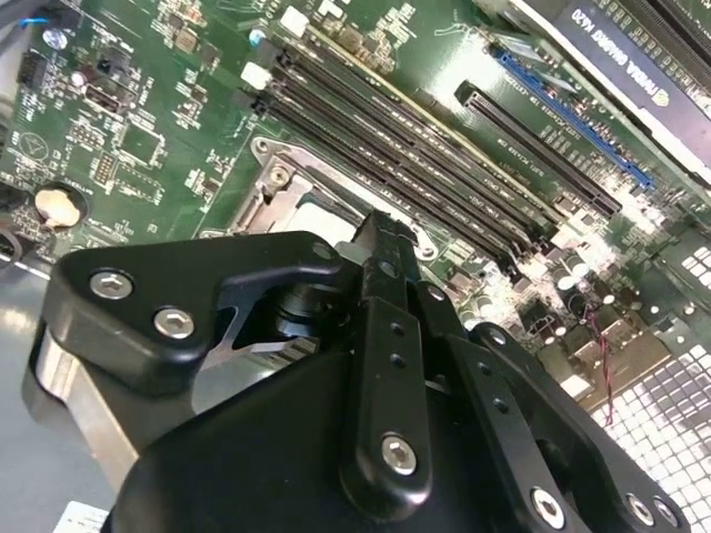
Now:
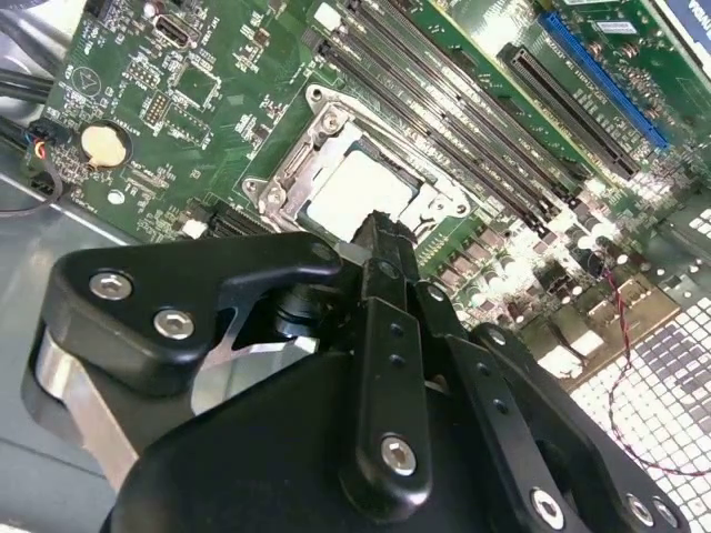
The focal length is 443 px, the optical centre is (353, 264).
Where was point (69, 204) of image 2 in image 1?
[35, 261]
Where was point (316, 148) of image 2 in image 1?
[266, 201]
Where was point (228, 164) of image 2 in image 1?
[183, 218]
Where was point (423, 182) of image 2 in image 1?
hidden
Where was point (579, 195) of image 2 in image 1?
[554, 238]
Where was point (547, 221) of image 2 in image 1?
[521, 263]
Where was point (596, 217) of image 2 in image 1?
[578, 255]
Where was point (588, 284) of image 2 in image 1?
[574, 323]
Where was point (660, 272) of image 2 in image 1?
[654, 310]
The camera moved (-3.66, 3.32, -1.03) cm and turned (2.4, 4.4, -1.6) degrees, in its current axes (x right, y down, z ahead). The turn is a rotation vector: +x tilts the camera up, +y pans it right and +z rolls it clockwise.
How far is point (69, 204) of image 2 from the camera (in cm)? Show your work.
Match in image 1: (35, 261)
Lens distortion: small
With the camera's turn undone = (35, 261) rotated by (-2.4, -4.4, 1.6) degrees = (-20, 270)
Shift in x = -20 - 69 = -89 px
Pixels from centre = -20 - 353 = -373 px
Depth = (focal length * move right - pixels from centre * move ahead) / shift = (443 * (-3.66) - (-373) * (-1.03)) / (-89) = (-1621.38 - 384.19) / (-89) = -2005.57 / (-89) = 22.5 cm
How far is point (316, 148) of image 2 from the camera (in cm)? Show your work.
Match in image 1: (266, 201)
Lens distortion: small
With the camera's turn undone = (266, 201) rotated by (-2.4, -4.4, 1.6) degrees = (232, 216)
Shift in x = 232 - 316 = -84 px
Pixels from centre = 232 - 353 = -121 px
Depth = (focal length * move right - pixels from centre * move ahead) / shift = (443 * (-3.66) - (-121) * (-1.03)) / (-84) = (-1621.38 - 124.63) / (-84) = -1746.01 / (-84) = 20.8 cm
